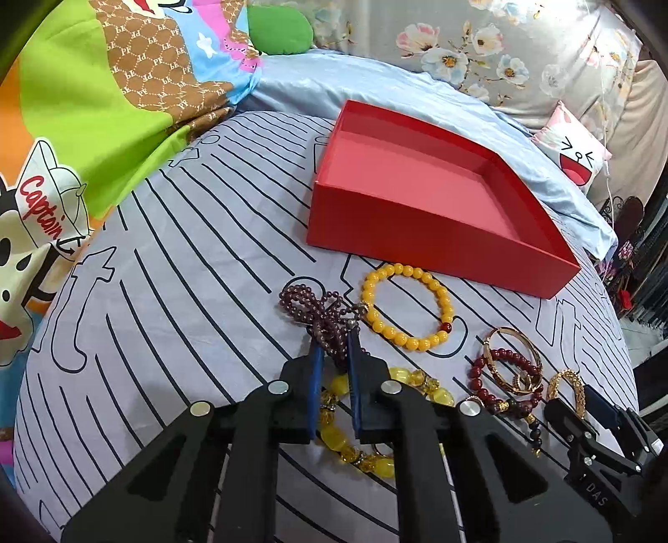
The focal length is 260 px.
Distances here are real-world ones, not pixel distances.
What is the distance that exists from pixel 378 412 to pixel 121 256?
0.590 ft

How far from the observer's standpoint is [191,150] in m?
0.231

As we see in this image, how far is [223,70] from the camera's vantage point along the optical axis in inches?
12.64

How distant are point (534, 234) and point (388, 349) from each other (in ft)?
0.739

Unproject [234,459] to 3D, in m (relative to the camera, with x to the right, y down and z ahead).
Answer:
(-0.024, 0.045, 0.046)

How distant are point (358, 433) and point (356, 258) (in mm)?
123

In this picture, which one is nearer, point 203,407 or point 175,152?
point 203,407

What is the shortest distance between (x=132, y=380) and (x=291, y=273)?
114 millimetres

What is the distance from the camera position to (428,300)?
0.534ft

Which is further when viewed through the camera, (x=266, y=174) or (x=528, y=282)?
(x=266, y=174)

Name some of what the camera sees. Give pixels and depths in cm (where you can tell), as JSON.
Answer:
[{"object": "purple bead strand", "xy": [317, 309]}, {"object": "yellow bead bracelet", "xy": [407, 309]}, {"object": "grey striped sheet", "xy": [175, 301], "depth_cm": 12.6}, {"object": "red box", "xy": [426, 234], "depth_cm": 15.0}]

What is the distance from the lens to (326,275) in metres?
0.161

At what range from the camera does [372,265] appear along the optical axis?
0.173 metres

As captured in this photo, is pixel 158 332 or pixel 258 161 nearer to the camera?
pixel 158 332

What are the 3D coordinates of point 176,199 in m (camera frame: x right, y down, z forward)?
(-0.128, -0.059, 0.176)

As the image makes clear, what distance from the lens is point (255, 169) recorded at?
219mm

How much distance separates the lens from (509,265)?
0.159 m

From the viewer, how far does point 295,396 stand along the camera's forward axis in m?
0.076
